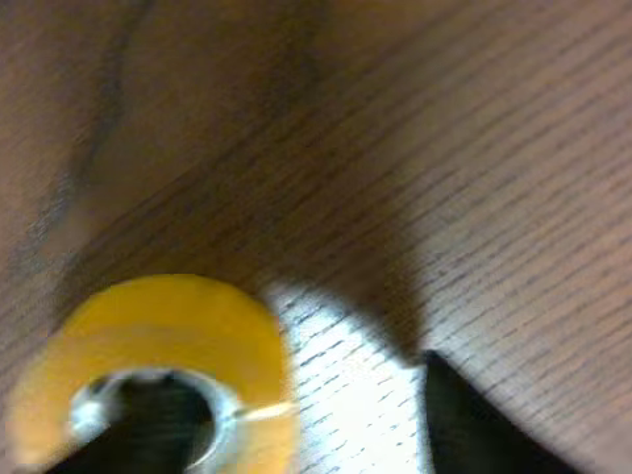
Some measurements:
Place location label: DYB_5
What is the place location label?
The place location label is DYB_5.
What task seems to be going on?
Possibly reaching for the round yellow object
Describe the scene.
A blurry close-up shows a brown wood-grain surface with a bright glare near the bottom. A rounded yellow-orange object with a shiny silvery ring inside it sits at the lower left. Dark, blurry shapes, perhaps parts of the gripper, show along the bottom edge.
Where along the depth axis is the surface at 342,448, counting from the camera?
~0.111 m.
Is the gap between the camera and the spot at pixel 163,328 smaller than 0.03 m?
No.
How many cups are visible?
There are no cups in view.
